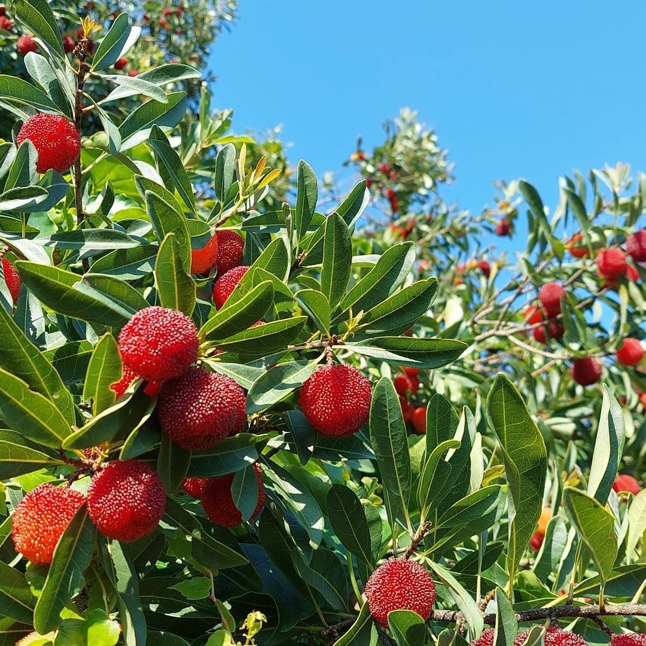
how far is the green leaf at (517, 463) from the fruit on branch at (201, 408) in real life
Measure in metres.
0.107 metres
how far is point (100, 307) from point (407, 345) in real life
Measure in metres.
0.110 metres
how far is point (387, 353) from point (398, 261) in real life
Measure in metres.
0.033 metres
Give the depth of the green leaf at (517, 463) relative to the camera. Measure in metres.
0.319 metres
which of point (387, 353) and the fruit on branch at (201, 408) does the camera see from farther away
point (387, 353)
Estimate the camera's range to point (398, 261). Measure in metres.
0.345 metres
